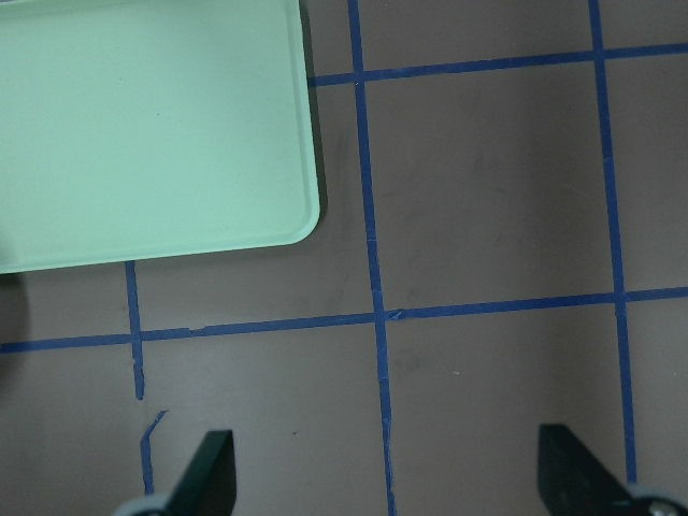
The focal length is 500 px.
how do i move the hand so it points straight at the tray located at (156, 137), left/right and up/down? The gripper is lined up with the tray once it moves 7.9 inches to the left and 5.6 inches up.
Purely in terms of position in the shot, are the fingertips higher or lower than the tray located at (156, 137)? In the shot, the fingertips appear lower than the tray located at (156, 137).
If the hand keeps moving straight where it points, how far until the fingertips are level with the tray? In the gripper's forward direction, the gap from the tips to the tray measures 13.6 inches.
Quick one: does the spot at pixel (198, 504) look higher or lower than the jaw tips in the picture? In the picture, the spot at pixel (198, 504) appears lower than the jaw tips.
